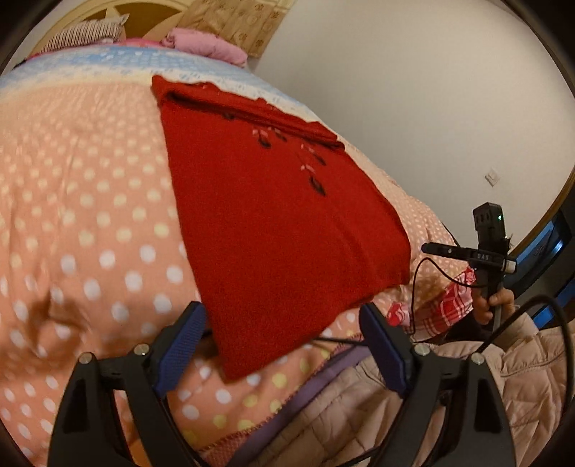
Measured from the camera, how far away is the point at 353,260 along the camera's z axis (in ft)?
0.696

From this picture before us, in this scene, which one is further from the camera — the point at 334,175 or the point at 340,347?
the point at 334,175

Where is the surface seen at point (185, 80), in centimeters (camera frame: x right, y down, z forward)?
(-21.4, -37.4, 36.1)

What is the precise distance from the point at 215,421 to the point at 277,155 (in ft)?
0.882

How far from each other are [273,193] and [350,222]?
0.102 metres

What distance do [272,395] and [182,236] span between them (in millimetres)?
115

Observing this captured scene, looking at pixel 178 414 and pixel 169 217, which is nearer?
pixel 178 414

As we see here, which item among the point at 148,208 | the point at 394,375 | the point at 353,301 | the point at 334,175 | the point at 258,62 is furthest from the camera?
the point at 258,62

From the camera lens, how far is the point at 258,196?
7.33 inches

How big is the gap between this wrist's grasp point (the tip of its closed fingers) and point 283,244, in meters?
0.052

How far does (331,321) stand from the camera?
0.159 meters

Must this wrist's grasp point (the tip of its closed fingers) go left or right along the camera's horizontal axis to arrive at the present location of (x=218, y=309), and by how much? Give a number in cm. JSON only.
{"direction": "left", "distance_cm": 3.4}

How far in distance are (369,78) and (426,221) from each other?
1534 mm

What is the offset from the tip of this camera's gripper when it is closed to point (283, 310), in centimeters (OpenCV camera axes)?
(0.3, 0.8, 1.0)

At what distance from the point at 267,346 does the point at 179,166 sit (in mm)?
149

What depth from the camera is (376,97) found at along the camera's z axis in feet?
4.251

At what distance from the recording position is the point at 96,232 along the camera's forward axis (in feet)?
0.306

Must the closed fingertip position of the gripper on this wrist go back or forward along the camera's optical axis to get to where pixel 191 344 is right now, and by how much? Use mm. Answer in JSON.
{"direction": "back", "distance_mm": 44}

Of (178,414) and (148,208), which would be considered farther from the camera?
(148,208)

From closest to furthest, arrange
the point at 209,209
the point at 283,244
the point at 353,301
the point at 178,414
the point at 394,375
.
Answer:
the point at 394,375, the point at 178,414, the point at 209,209, the point at 283,244, the point at 353,301

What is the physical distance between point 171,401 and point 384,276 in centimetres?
25.3

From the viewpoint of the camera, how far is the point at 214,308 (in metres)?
0.115

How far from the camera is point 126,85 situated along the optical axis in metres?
0.231

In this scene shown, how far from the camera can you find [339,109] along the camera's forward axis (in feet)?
5.109

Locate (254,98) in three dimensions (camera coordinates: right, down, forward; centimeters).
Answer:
(-6.9, -39.3, 49.4)

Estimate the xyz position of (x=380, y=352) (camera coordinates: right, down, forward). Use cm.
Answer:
(4.2, 4.5, 7.9)

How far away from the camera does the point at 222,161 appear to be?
0.618 ft
